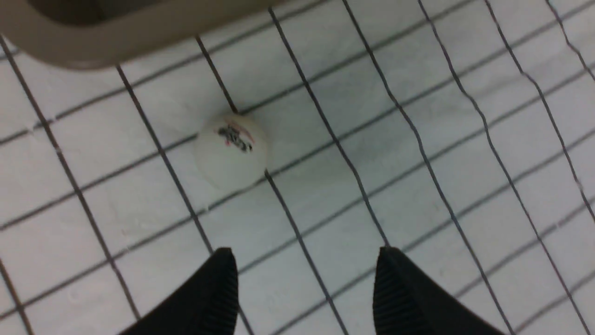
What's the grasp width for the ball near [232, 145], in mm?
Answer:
38 mm
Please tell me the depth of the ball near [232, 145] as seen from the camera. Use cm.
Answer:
21.0 cm
